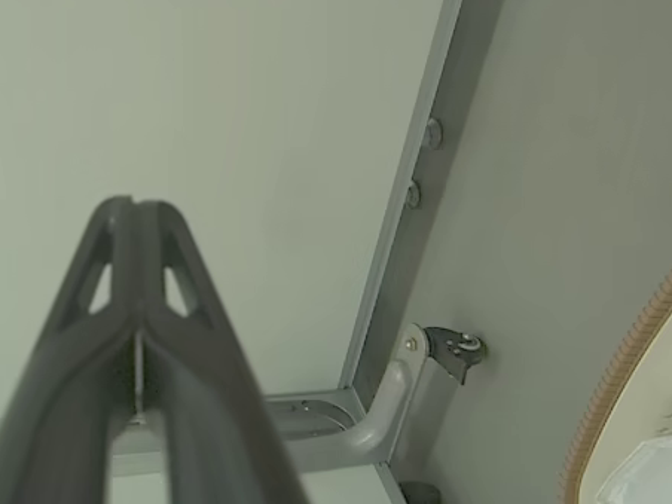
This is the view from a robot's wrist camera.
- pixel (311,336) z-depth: 102 centimetres.
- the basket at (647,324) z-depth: 49 centimetres.
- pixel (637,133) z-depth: 69 centimetres.
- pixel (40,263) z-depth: 80 centimetres.
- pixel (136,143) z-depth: 75 centimetres.
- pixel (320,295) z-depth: 98 centimetres.
